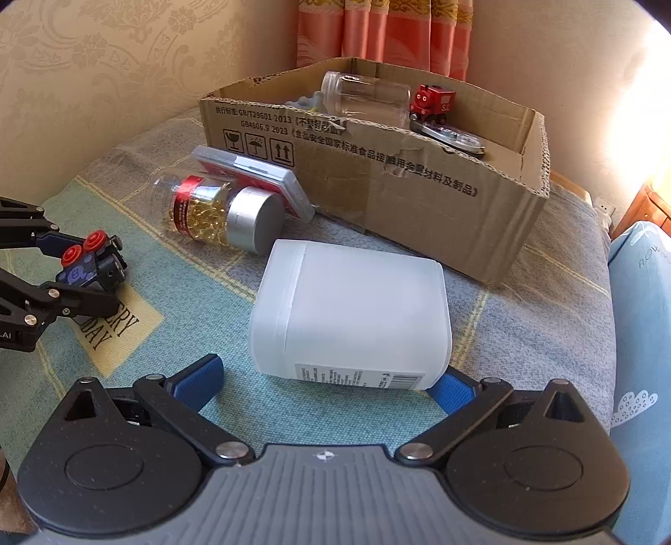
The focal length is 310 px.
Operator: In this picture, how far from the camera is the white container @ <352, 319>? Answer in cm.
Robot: 10.9 centimetres
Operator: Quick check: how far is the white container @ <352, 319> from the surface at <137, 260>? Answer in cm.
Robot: 16.9 centimetres
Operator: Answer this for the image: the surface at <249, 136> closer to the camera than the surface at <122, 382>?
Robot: no
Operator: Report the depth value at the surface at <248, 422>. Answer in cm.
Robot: 13.3 centimetres
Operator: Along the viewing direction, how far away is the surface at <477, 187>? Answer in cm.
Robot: 13.8 centimetres
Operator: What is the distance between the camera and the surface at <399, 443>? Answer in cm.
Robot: 12.8 centimetres
